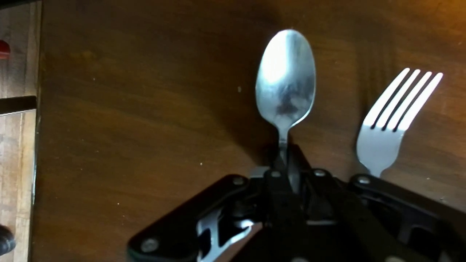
Input: Any four-tined silver fork in view?
Output: Yes
